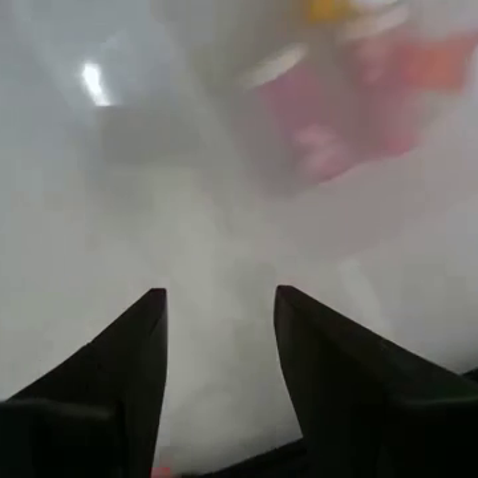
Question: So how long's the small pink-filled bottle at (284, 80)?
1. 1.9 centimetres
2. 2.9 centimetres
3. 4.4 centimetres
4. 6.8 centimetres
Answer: 4

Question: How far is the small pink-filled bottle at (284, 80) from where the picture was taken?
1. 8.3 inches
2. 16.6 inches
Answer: 1

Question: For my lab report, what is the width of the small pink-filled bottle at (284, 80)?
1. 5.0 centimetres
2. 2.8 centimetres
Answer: 2

